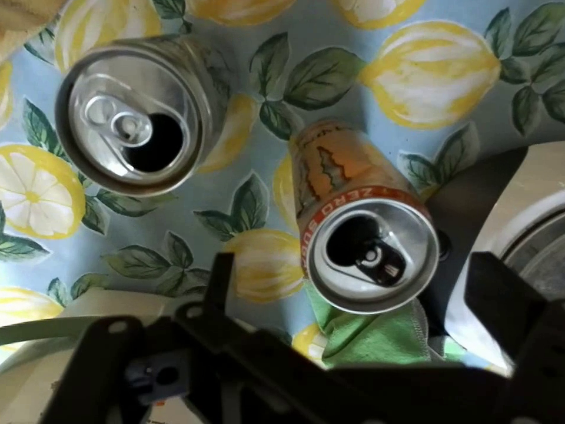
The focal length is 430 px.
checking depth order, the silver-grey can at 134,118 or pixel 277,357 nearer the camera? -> pixel 277,357
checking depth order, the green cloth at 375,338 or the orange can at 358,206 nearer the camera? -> the orange can
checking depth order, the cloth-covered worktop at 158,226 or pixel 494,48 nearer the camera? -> pixel 494,48
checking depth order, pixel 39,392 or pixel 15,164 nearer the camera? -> pixel 39,392
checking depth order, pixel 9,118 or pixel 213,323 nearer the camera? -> pixel 213,323
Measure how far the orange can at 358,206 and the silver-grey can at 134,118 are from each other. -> 8.9 cm
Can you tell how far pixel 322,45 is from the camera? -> 28.5 cm
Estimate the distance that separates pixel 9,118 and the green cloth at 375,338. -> 31.0 cm
